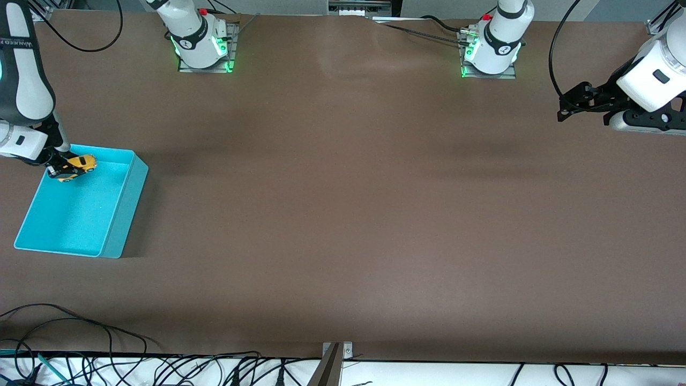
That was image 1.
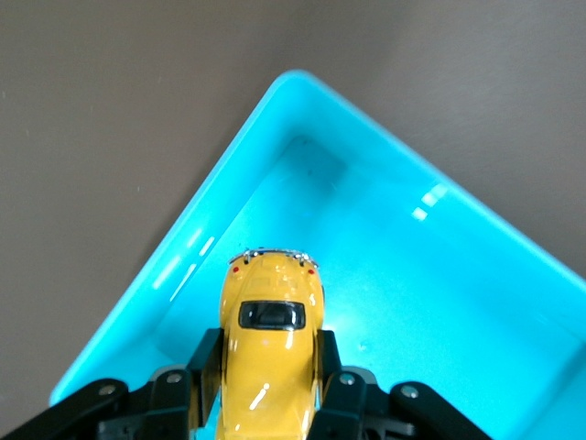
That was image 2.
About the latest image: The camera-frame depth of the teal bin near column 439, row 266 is 28.5 centimetres.
